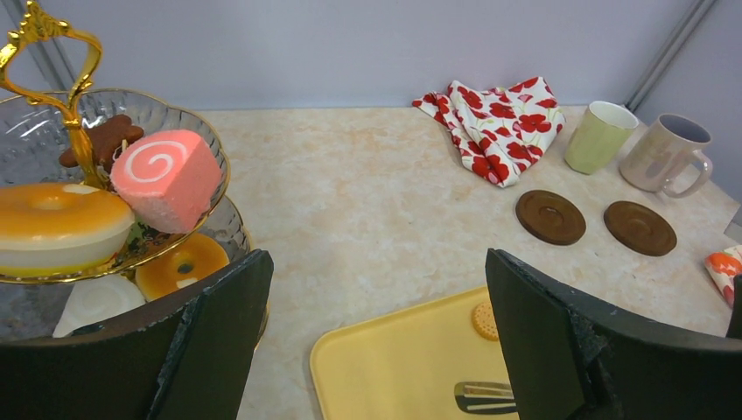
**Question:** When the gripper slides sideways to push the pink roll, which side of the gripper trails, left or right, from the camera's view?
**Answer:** right

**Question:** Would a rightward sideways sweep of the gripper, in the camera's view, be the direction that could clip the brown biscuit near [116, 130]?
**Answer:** no

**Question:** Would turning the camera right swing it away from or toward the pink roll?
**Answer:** away from

